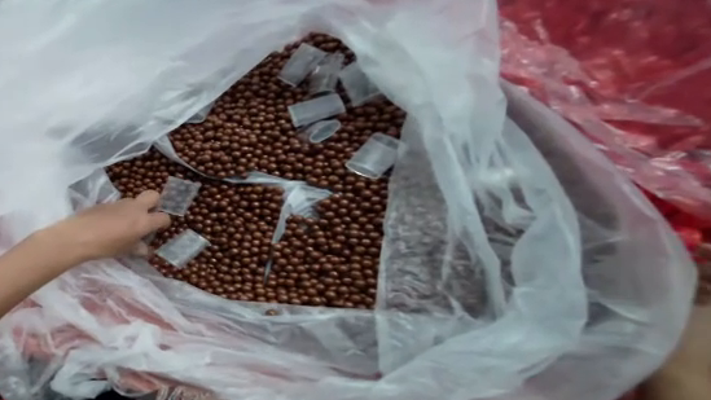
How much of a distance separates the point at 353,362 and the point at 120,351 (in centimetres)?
20.4

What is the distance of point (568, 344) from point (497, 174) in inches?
6.94

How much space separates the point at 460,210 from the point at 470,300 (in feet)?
0.315

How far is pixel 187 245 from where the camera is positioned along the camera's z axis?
42.0 cm

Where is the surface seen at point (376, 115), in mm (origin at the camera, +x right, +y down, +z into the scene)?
(15, -113, 495)

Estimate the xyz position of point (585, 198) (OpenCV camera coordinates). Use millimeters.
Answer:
(170, 4, 474)

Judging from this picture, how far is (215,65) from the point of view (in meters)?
0.394

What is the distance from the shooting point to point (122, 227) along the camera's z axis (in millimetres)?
317

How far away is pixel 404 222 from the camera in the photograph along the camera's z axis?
43.4cm

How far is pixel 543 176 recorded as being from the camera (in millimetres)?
430

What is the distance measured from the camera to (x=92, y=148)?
32.5cm

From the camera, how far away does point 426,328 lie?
390 millimetres

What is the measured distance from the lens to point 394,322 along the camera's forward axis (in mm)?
385

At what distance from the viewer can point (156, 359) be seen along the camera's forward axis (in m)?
0.322

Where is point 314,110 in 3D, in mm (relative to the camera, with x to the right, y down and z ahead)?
(-44, -129, 492)
